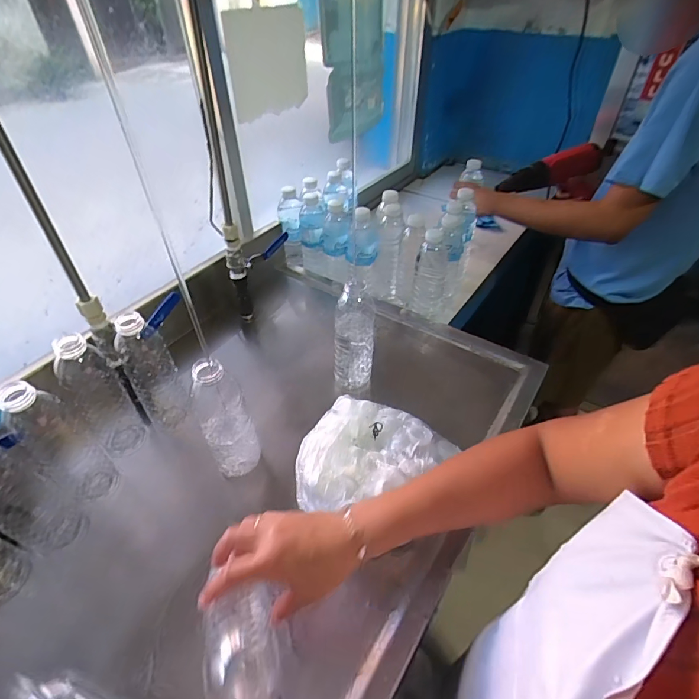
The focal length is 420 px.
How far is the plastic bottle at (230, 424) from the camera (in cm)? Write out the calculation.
Edges: (200, 358), (246, 474)
Physical span ≈ 15.6 cm
Apparent span = sqrt((246 - 200)^2 + (474 - 358)^2) = 125 px
Distance from the camera = focal length * physical span / apparent span = 420 * 15.6 / 125 = 52.4 cm
